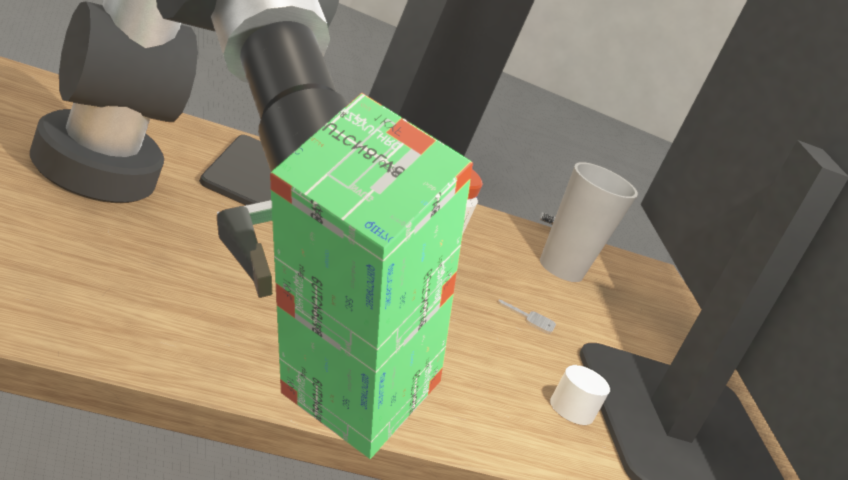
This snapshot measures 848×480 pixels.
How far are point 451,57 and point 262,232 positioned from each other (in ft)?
5.905

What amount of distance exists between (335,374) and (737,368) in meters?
0.516

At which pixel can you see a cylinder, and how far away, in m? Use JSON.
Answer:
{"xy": [579, 395], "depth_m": 1.095}

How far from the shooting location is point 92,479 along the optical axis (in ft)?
5.746

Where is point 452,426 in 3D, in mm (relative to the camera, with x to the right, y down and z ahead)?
(22, 146, 1023)

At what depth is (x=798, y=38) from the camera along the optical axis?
1.177 m

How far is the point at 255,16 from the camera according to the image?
762mm

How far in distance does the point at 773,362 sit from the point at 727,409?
0.587 ft

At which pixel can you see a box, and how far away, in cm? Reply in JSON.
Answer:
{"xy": [366, 269], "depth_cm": 59.9}

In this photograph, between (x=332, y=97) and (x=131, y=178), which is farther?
(x=131, y=178)

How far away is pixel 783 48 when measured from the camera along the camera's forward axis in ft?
3.928

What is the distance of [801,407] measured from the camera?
1000 millimetres

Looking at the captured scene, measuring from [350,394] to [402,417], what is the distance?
5.8 cm

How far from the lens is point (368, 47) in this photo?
3959 mm

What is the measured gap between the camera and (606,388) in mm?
1109

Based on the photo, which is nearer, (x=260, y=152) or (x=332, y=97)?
(x=332, y=97)

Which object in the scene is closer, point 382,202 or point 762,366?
point 382,202

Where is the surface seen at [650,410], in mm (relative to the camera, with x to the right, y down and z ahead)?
(201, 151, 1159)

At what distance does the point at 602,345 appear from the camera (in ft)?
4.064
